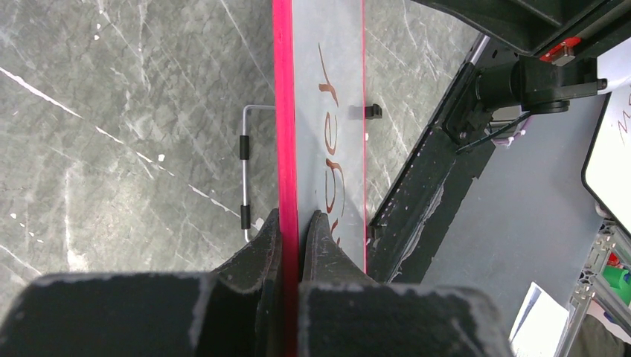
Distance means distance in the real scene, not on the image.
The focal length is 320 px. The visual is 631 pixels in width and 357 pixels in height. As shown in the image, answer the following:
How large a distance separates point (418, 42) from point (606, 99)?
0.48 metres

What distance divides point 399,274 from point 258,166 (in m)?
0.25

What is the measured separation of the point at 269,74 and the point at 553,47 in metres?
0.27

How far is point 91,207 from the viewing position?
0.979 feet

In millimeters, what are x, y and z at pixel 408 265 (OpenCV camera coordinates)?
(134, 121, 457)

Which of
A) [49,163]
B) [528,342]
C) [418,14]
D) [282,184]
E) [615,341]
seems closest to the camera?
[282,184]

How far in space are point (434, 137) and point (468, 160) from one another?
0.08 meters

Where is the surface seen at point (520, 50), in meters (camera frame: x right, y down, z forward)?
(0.120, -0.076, 0.185)

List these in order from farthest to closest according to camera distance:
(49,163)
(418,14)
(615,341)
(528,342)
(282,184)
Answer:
(615,341)
(528,342)
(418,14)
(49,163)
(282,184)

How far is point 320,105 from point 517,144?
1.729 ft

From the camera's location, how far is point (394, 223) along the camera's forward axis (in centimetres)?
44.5

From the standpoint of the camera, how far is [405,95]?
44.2 cm

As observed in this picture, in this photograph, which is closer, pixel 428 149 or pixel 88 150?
pixel 88 150

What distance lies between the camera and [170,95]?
1.052 ft

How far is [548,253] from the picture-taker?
1.988 feet

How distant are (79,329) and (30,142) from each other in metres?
0.33

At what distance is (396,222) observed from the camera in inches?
17.61

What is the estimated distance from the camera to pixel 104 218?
0.996ft

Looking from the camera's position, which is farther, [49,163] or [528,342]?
[528,342]

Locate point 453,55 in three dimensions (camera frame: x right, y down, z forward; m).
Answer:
(0.207, -0.187, 0.476)

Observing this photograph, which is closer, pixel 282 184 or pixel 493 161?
pixel 282 184

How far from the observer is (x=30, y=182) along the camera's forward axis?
27.9 cm

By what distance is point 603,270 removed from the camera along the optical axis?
2.314 feet
